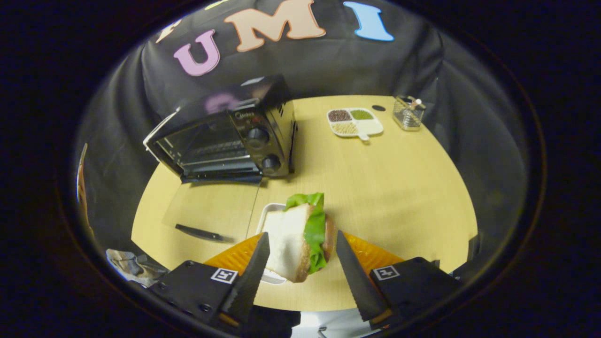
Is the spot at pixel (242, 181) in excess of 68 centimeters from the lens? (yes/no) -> no
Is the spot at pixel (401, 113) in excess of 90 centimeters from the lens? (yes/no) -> no
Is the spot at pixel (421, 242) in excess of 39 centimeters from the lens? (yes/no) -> no
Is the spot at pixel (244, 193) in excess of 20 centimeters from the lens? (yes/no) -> yes
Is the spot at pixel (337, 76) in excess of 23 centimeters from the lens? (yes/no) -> yes
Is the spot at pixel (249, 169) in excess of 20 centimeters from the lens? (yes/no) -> yes
